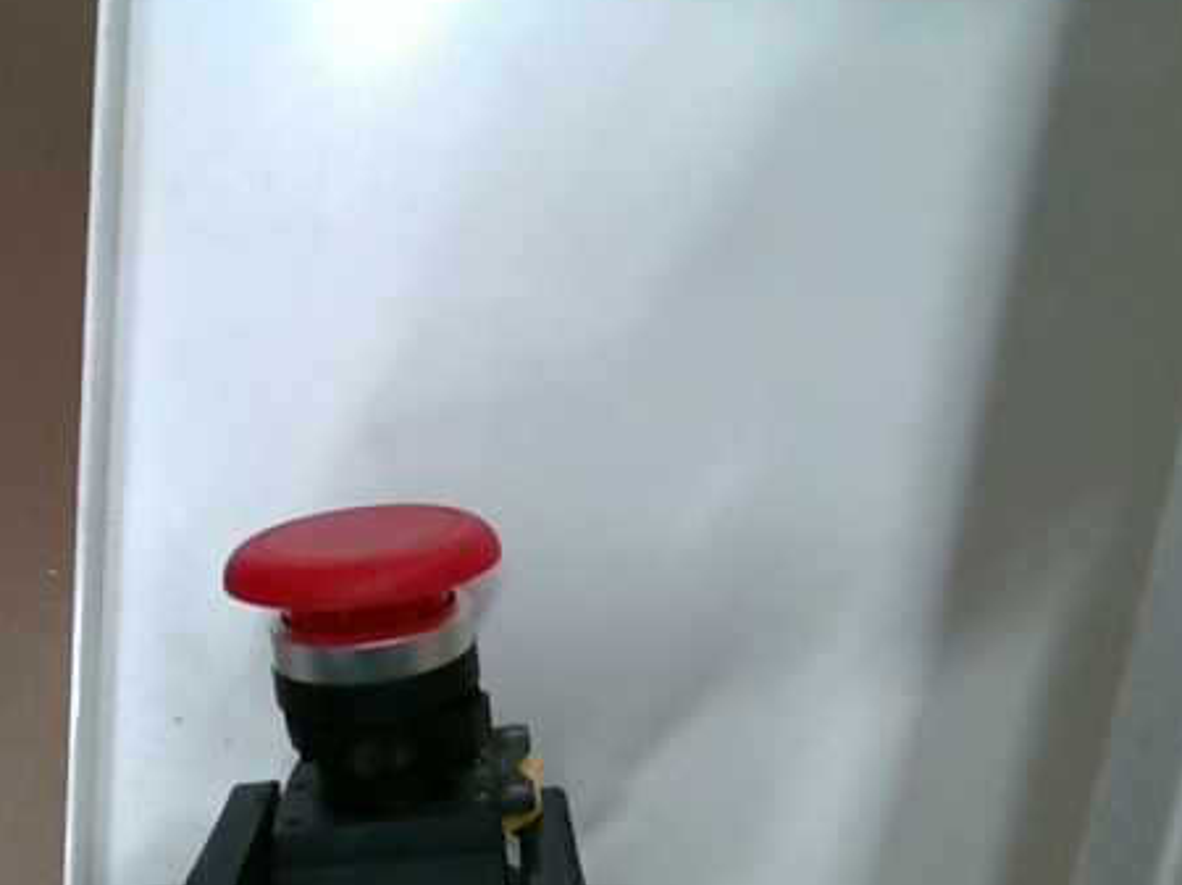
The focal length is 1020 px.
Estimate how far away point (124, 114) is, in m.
0.165
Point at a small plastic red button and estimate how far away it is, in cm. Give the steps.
Position in the image: (358, 576)
Opposite edges: (228, 590), (497, 560)
Size in pixels = √((497 − 228)² + (590 − 560)²) = 271 px
True size ≈ 3.8 cm
Distance from the camera = focal length × true size ÷ size in pixels = 1020 × 3.8 ÷ 271 = 14.3 cm
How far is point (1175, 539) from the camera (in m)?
0.179
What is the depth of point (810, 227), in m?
0.169
